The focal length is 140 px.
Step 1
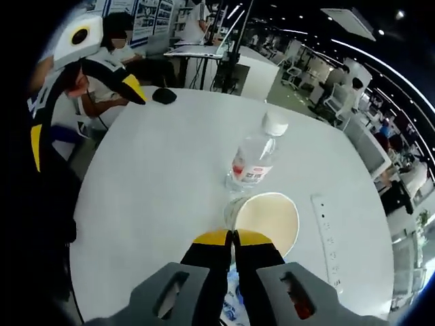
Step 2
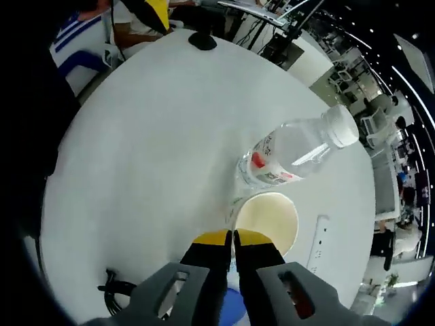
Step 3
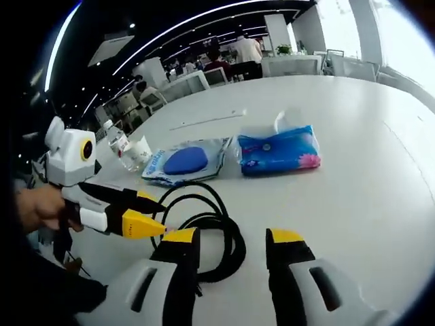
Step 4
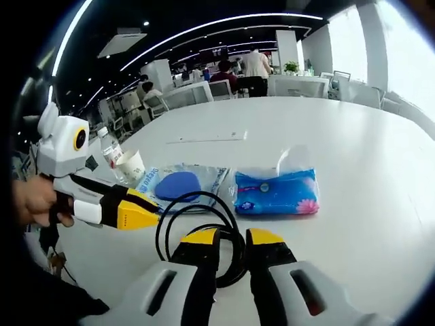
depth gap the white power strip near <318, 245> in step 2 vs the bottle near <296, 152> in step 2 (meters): 0.14
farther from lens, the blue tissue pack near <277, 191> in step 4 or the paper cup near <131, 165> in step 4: paper cup
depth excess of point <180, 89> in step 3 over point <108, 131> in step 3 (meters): 0.75
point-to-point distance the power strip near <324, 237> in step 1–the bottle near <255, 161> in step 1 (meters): 0.29
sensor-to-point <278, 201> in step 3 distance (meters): 0.20
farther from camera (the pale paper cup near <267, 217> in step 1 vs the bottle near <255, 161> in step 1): bottle
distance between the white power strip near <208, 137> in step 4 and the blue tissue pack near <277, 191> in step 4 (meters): 0.34
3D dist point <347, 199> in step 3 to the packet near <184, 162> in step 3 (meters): 0.33
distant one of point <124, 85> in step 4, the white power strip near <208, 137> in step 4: point <124, 85> in step 4
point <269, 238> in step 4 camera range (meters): 0.09
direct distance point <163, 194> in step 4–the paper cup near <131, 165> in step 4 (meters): 0.12
